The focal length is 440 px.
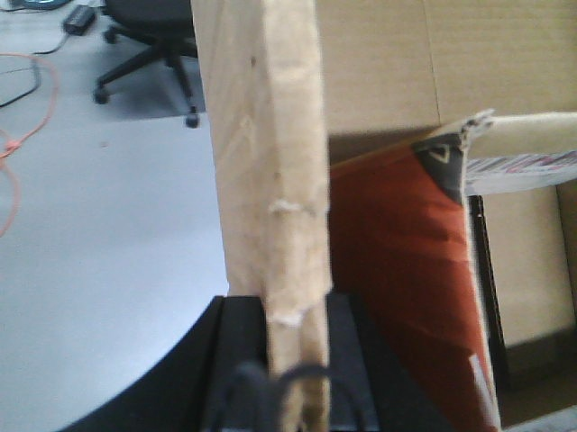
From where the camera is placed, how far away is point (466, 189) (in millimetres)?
281

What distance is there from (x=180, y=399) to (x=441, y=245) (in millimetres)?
118

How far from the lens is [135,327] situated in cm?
108.0

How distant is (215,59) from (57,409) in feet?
3.710

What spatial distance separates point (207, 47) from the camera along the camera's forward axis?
17.8cm

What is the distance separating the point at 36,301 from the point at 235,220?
113.2cm

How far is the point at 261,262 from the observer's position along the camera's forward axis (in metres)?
0.100

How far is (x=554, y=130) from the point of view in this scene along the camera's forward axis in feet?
0.665

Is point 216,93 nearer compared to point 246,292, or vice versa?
point 246,292

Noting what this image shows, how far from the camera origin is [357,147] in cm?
29.2

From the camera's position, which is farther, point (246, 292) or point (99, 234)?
point (99, 234)

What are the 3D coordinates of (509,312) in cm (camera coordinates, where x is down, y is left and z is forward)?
(7.9, -15.6, 30.3)

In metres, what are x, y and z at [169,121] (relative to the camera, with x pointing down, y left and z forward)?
(-0.228, 0.331, 1.356)

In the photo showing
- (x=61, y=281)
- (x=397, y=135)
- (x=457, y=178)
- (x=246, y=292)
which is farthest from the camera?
(x=61, y=281)

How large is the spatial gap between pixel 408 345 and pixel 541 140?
4.43 inches

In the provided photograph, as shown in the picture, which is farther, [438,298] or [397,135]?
[397,135]

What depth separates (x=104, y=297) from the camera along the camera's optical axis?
108.4 centimetres

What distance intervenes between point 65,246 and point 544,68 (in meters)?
1.133

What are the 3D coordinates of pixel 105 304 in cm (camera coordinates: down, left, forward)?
(26.1, 41.6, 107.8)

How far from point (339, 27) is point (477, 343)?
21.5 centimetres

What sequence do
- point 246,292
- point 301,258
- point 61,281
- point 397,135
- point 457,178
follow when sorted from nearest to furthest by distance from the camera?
point 301,258
point 246,292
point 457,178
point 397,135
point 61,281

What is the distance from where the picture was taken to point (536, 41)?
1.038 ft

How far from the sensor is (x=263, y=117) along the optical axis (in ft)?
0.311
